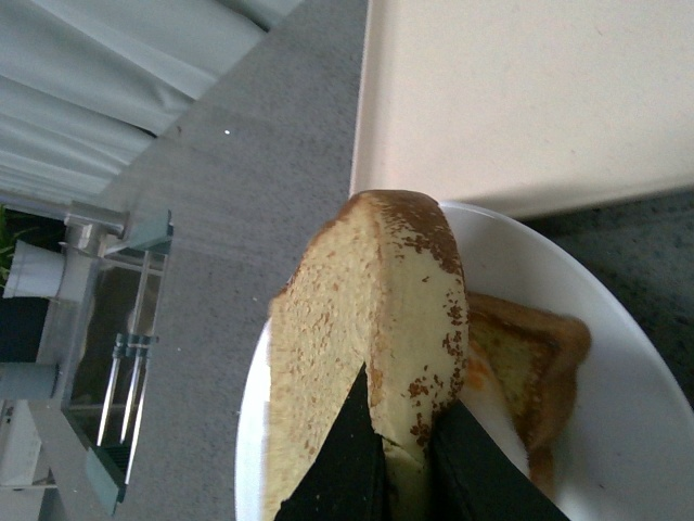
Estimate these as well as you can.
**Question:** how far is it the point at column 195, row 341 to the point at column 403, row 495
A. 0.25 meters B. 0.15 meters C. 0.40 meters D. 0.09 meters
**Answer:** C

**Question:** What's the depth of the point at column 645, row 145 in this frame?
A. 0.07 meters B. 0.30 meters C. 0.14 meters
**Answer:** C

**Question:** From the camera's point of view, is the point at column 600, row 469 or the point at column 206, row 395 farther away?
A. the point at column 600, row 469 B. the point at column 206, row 395
**Answer:** B

